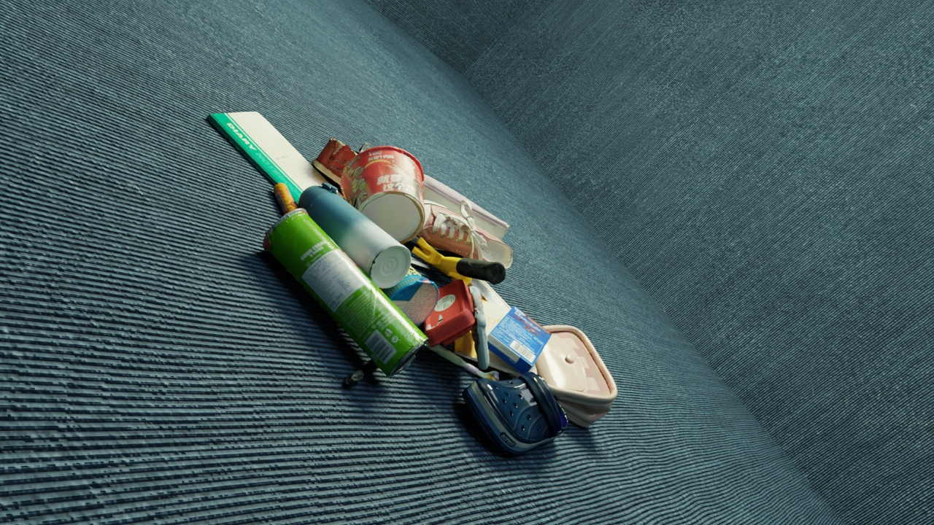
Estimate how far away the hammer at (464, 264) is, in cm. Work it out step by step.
Edges: (412, 249), (504, 279)
Real size across the view ~ 15.7 cm
Size in pixels = sqrt((504 - 412)**2 + (279 - 249)**2) = 97 px
Focal length ~ 670 px
Depth = focal length * real size / size in pixels = 670 * 15.7 / 97 = 108.4 cm
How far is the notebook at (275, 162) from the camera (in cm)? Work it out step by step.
Edges: (211, 114), (298, 200)
Real size across the view ~ 19.7 cm
Size in pixels = sqrt((298 - 211)**2 + (200 - 114)**2) = 122 px
Depth = focal length * real size / size in pixels = 670 * 19.7 / 122 = 108.2 cm
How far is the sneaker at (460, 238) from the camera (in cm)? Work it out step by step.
Edges: (418, 234), (512, 259)
Real size across the view ~ 17.9 cm
Size in pixels = sqrt((512 - 418)**2 + (259 - 234)**2) = 97 px
Depth = focal length * real size / size in pixels = 670 * 17.9 / 97 = 123.6 cm
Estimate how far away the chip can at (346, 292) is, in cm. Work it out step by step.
Edges: (275, 222), (410, 361)
Real size across the view ~ 24.0 cm
Size in pixels = sqrt((410 - 275)**2 + (361 - 222)**2) = 194 px
Depth = focal length * real size / size in pixels = 670 * 24.0 / 194 = 82.9 cm
